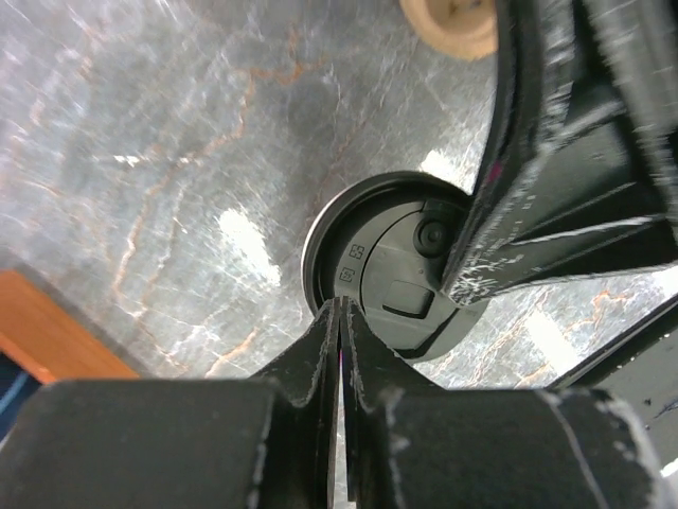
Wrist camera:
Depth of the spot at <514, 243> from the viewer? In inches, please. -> 5.5 in.
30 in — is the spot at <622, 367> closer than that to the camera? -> Yep.
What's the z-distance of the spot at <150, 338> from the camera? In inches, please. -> 11.0 in.
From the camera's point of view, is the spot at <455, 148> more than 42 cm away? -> Nope.
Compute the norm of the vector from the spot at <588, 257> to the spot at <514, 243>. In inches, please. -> 1.1 in.
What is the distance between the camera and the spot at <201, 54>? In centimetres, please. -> 23.8 cm.
